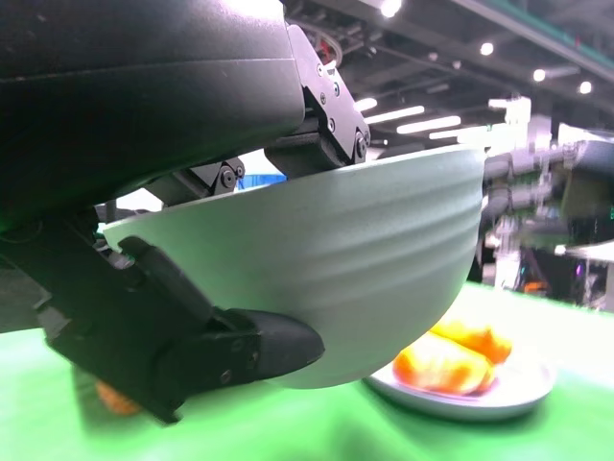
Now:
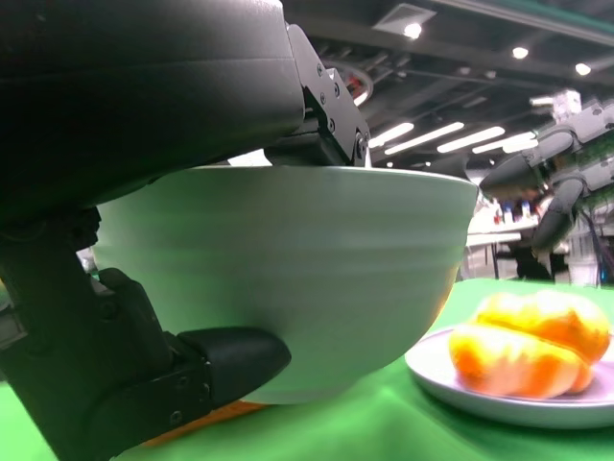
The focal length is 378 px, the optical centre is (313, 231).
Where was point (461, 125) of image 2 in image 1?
[423, 109]
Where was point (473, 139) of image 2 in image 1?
[431, 125]
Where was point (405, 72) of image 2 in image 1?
[376, 48]
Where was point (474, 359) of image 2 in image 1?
[408, 360]
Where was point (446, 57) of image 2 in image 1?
[418, 40]
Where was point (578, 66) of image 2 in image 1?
[535, 72]
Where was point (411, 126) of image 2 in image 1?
[374, 102]
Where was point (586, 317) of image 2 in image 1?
[497, 333]
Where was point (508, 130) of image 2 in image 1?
[464, 121]
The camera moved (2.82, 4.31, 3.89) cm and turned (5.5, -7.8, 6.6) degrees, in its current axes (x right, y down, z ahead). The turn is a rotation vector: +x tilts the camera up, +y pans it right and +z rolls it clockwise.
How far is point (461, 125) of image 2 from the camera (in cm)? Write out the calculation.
In image 1: (423, 109)
Lens distortion: small
With the camera's turn undone = (423, 109) rotated by (-5.5, 7.8, -6.6) degrees = (464, 128)
Disparity in x = 464 − 461 = 3 px, too small to triangulate
Estimated depth ≈ 531.1 cm
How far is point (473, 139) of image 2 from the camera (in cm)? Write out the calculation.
In image 1: (431, 125)
Lens distortion: small
With the camera's turn undone = (431, 125) rotated by (-5.5, 7.8, -6.6) degrees = (475, 143)
Disparity in y = 143 − 139 = 4 px, too small to triangulate
Estimated depth ≈ 534.6 cm
